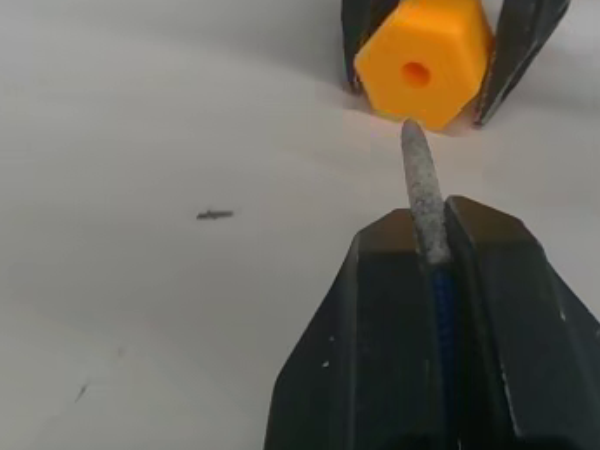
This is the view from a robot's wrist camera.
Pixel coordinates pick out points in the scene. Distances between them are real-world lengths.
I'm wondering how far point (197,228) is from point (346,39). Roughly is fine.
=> ~71 millimetres.
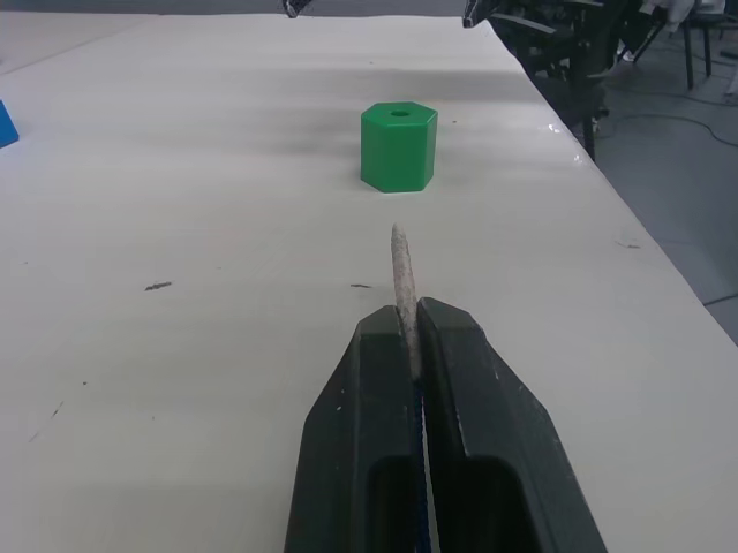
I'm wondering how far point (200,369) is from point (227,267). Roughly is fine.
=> ~42 millimetres.
